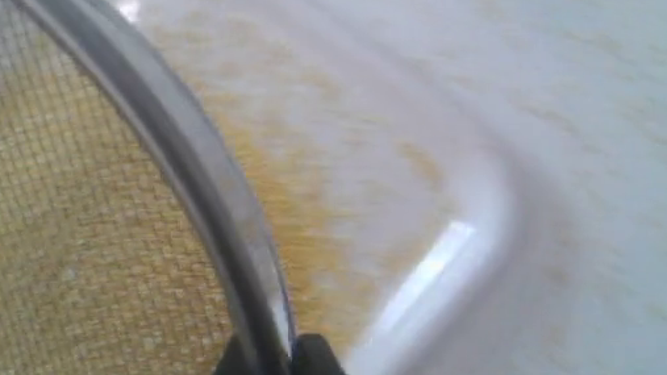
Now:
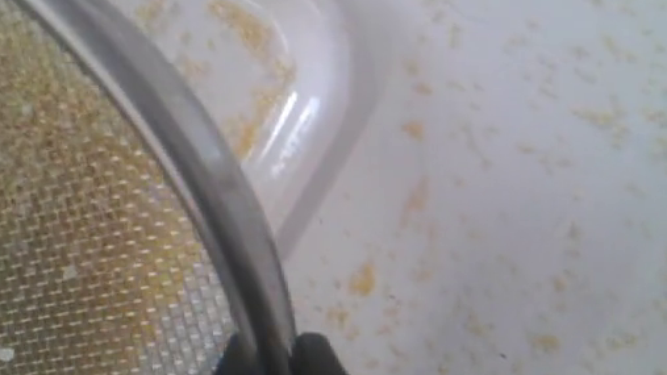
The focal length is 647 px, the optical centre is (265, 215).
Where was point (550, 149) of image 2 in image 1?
[664, 305]
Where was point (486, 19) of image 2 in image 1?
[622, 193]
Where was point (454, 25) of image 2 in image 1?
[596, 193]
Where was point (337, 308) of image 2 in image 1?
out of view
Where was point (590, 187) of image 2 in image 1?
out of view
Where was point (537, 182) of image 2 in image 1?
[650, 330]
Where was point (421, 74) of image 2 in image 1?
[563, 226]
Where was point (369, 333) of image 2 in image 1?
out of view
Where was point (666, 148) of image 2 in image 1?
out of view
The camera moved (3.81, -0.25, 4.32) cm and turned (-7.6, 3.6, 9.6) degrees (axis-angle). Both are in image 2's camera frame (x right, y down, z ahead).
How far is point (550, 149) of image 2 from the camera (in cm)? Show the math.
In image 1: (664, 305)
Lens distortion: small
Corrected for the turn = (664, 305) rotated by (7.6, -3.6, -9.6) degrees = (611, 156)
Disparity in x = 611 − 550 = 61 px
Pixels from centre = 611 − 265 = 346 px
Depth = (focal length × move right − pixels from centre × move ahead) ÷ disparity = (647 × 3.81 − 346 × 4.32) ÷ 61 = (2465.07 − 1494.72) ÷ 61 = 970.35 ÷ 61 = 15.9 cm
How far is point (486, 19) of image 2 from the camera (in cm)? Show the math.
In image 1: (622, 193)
Lens distortion: small
Corrected for the turn = (622, 193) rotated by (7.6, -3.6, -9.6) degrees = (561, 53)
Disparity in x = 561 − 486 = 75 px
Pixels from centre = 561 − 265 = 296 px
Depth = (focal length × move right − pixels from centre × move ahead) ÷ disparity = (647 × 3.81 − 296 × 4.32) ÷ 75 = (2465.07 − 1278.72) ÷ 75 = 1186.35 ÷ 75 = 15.8 cm
